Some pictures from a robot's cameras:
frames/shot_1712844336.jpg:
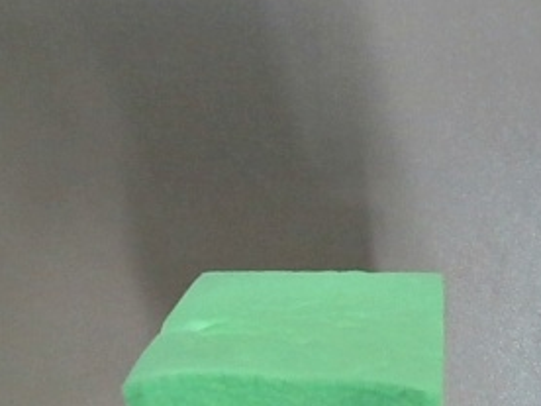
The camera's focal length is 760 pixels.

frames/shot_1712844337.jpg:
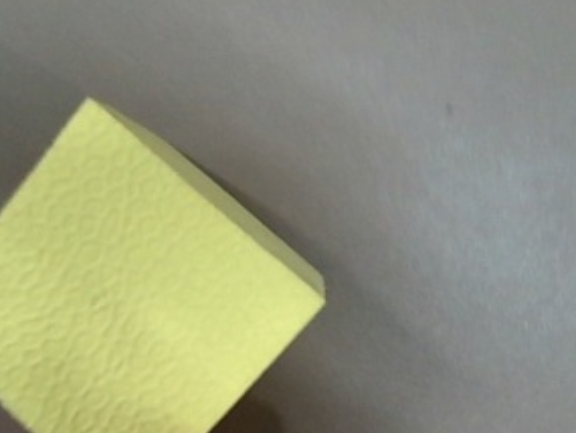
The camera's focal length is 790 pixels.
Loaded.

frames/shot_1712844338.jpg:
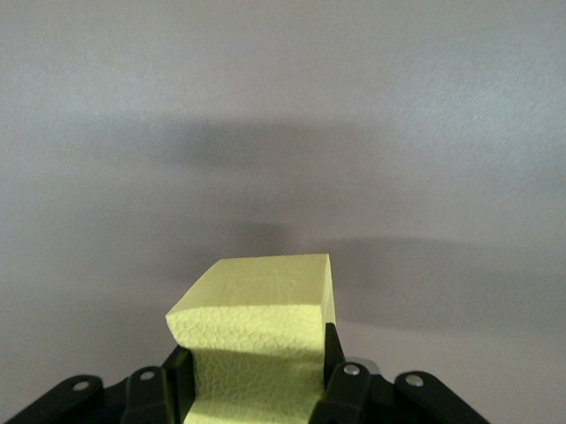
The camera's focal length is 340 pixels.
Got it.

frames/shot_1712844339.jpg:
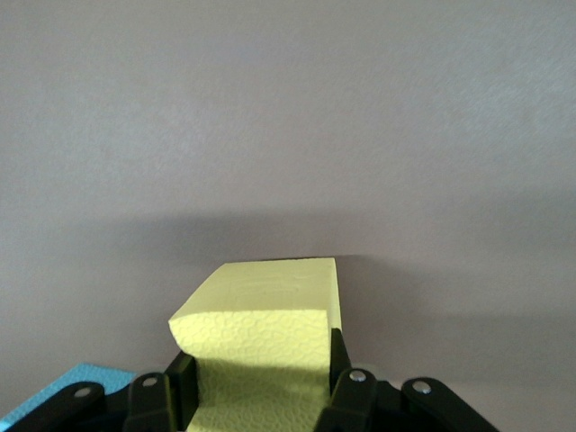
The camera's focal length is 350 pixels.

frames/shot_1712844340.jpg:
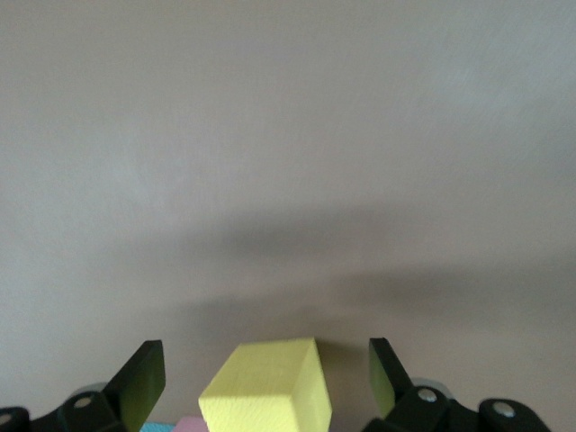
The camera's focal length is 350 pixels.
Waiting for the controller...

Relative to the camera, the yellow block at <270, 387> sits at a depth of 18.7 cm.
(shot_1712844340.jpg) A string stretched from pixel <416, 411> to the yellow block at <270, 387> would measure 10.8 cm.
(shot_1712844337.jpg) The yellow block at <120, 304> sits 15.1 cm from the camera.
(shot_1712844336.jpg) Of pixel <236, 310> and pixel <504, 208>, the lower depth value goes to pixel <236, 310>.
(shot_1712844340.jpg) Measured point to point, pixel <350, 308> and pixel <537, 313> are 10.9 cm apart.
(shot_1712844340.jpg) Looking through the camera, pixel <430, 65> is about 19.6 cm away.
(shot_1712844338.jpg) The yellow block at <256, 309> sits 11.9 cm from the camera.
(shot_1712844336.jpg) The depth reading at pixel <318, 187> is 24.9 cm.
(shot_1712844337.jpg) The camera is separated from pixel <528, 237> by 21.0 cm.
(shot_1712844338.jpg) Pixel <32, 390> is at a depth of 34.7 cm.
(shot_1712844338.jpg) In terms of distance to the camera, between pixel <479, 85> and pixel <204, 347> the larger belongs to pixel <479, 85>.
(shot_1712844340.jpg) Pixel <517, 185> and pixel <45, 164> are 34.3 cm apart.
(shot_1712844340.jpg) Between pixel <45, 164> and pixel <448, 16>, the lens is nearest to pixel <448, 16>.
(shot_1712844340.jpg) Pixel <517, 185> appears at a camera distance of 19.4 cm.
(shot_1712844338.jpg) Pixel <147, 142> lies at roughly 25.5 cm from the camera.
